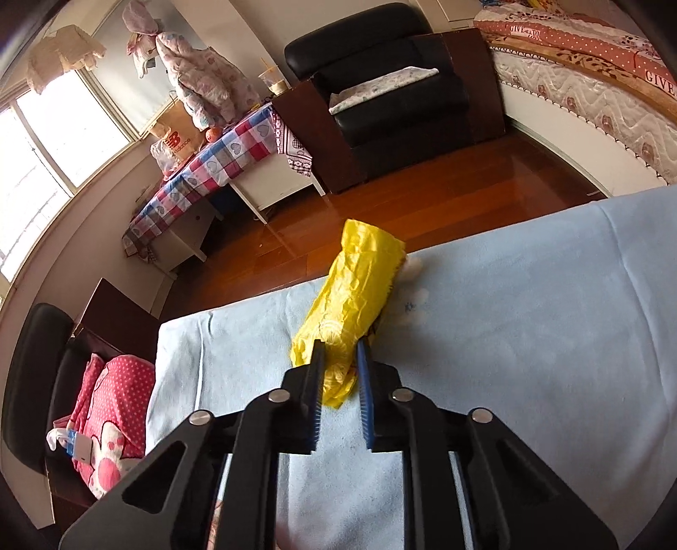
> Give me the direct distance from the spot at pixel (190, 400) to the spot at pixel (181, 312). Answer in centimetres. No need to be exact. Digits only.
138
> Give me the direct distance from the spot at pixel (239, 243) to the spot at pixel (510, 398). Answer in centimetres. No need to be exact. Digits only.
148
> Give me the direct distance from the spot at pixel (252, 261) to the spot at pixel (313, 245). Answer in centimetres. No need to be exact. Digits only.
36
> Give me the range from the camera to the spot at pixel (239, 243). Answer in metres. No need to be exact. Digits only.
1.40
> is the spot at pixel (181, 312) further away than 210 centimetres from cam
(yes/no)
No.
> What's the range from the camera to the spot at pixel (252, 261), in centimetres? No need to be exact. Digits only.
122
